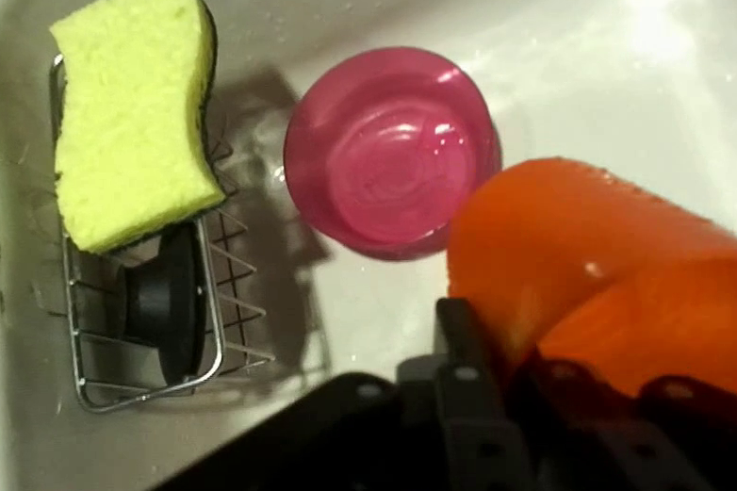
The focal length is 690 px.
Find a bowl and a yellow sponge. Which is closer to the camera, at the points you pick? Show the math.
Bowl: pixel (395, 153), depth ≈ 43.0 cm
Yellow sponge: pixel (133, 111), depth ≈ 29.5 cm
Compare the depths: 29.5 < 43.0
Closer to the camera: yellow sponge
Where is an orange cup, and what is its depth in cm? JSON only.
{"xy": [586, 234], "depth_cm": 14.7}
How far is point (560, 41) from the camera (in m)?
0.42
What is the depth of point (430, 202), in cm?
41.5
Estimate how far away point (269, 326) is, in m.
0.42
